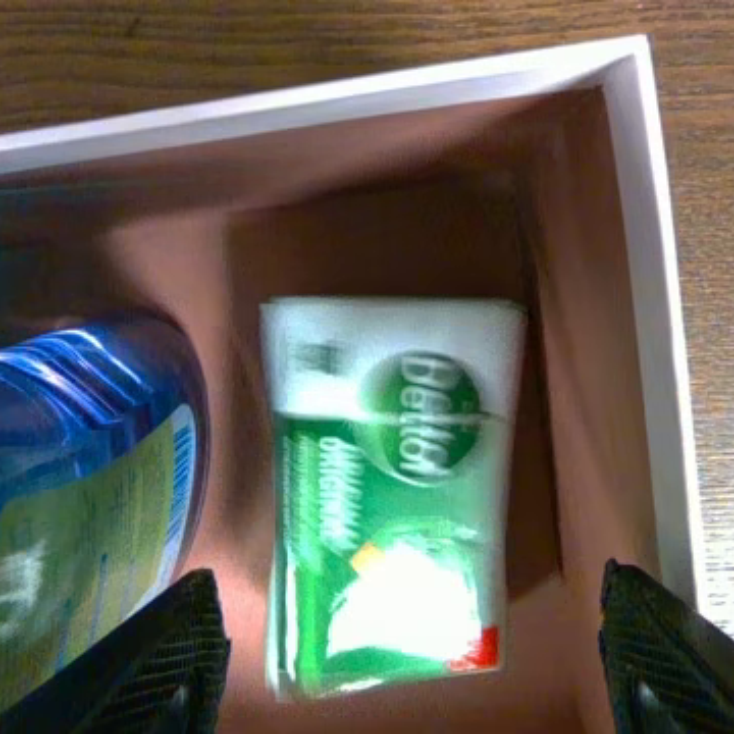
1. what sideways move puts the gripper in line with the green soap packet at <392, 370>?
0.005 metres left
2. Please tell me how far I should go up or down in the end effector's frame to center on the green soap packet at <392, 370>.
0.009 metres up
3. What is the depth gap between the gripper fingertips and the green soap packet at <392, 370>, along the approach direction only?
Approximately 0.058 metres
